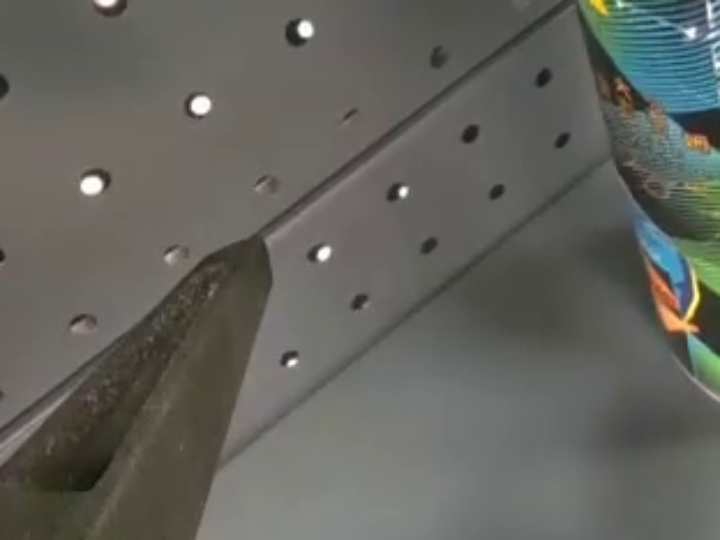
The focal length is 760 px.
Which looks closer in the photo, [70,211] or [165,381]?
[165,381]

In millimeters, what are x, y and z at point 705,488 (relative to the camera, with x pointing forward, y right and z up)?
(152, 75, -47)

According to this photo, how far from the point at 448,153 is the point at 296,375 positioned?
7.2 centimetres

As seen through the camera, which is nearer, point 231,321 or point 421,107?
point 231,321

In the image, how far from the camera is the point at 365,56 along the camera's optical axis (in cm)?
16.8

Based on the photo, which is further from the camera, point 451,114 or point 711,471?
point 451,114

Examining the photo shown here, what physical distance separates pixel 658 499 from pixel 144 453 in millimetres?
114

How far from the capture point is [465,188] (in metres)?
0.203

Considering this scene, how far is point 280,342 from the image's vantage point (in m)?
0.203

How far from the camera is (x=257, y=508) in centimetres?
19.6

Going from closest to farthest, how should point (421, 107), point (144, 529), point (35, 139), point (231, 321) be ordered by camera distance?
point (144, 529), point (231, 321), point (35, 139), point (421, 107)

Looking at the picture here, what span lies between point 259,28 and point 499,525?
116 millimetres

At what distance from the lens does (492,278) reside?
8.38 inches

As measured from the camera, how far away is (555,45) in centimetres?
18.8

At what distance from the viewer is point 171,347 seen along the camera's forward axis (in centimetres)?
10.2

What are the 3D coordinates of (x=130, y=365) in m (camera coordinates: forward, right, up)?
(0.099, -0.027, -0.012)

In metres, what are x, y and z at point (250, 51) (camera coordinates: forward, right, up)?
(0.157, -0.020, 0.042)

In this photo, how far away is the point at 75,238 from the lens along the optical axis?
0.164 m

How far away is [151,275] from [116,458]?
94 mm

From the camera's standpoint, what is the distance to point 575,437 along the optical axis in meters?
0.172

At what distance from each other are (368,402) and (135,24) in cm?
10.5

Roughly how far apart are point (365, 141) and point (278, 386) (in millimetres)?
71

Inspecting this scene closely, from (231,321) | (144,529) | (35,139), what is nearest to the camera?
(144,529)
